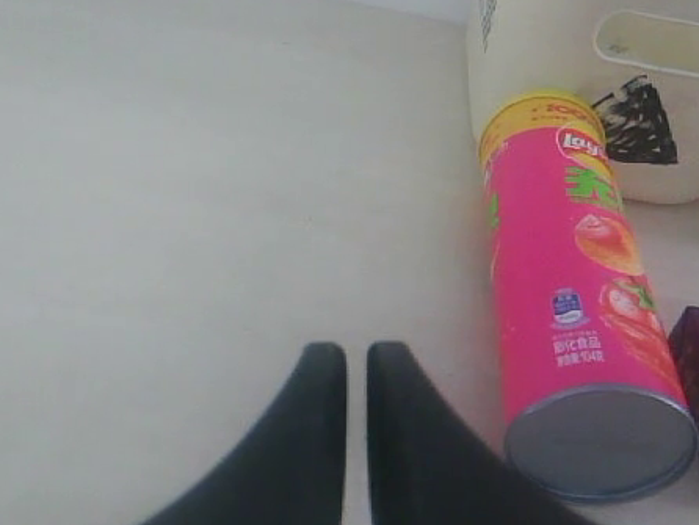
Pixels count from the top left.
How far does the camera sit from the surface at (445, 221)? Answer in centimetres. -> 43.2 centimetres
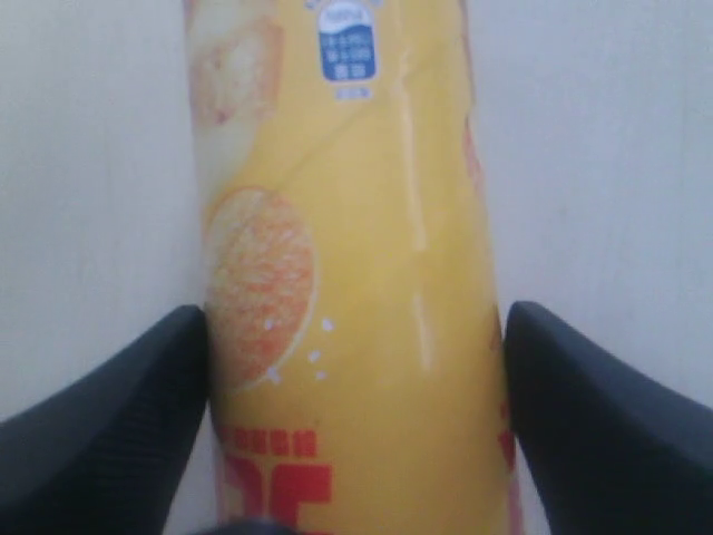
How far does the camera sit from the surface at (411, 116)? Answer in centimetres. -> 9.9 centimetres
